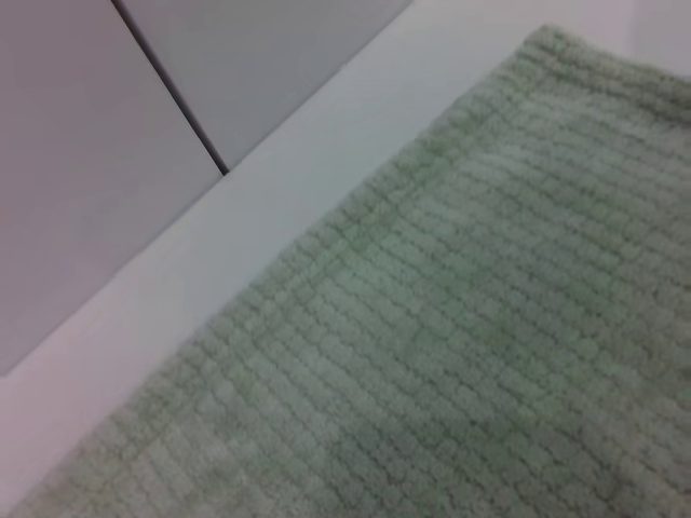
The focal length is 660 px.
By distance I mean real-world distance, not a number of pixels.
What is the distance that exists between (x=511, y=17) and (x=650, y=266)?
0.550 feet

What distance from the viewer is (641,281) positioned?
0.251 meters

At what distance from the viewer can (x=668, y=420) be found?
0.222m

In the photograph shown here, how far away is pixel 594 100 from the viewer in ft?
0.996

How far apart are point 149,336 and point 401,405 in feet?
0.413

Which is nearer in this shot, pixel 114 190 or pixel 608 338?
pixel 608 338

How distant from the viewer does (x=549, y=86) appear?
0.317 metres

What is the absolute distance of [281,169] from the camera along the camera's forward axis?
0.341 metres

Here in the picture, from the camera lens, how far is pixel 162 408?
277mm

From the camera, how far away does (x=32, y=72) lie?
255 millimetres

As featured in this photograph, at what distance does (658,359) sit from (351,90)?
8.20 inches

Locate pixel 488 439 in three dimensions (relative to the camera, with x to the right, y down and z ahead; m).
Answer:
(0.053, 0.063, 0.234)

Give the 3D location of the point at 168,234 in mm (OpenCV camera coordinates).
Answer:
(-87, -14, 339)

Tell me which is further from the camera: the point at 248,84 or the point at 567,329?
the point at 248,84

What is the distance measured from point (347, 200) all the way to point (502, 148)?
7.6 cm

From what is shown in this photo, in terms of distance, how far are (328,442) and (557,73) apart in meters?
0.204

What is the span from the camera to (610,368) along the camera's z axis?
0.236 m

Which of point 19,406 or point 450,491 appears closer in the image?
point 450,491

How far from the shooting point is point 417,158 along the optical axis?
0.310 meters

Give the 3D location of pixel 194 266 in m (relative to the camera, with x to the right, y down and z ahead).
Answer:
(-0.070, 0.002, 0.322)

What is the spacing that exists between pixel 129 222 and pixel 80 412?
0.092 metres
